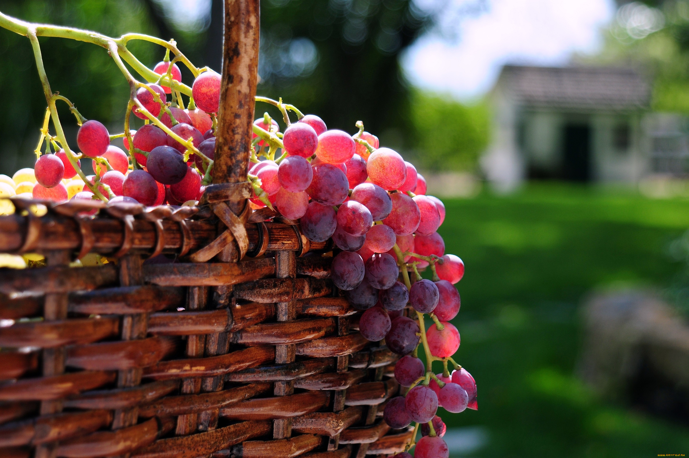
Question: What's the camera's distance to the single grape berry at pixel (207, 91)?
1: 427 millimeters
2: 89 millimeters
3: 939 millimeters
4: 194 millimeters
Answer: 1

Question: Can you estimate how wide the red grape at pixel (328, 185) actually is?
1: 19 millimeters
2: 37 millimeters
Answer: 1

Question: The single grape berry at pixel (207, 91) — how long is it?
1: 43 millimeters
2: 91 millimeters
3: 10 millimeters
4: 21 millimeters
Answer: 4

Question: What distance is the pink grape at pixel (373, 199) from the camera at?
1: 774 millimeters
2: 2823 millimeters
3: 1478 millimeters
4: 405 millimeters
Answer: 4

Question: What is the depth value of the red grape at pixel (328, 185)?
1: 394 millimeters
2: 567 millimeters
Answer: 1

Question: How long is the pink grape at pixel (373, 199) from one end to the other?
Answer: 21 millimeters

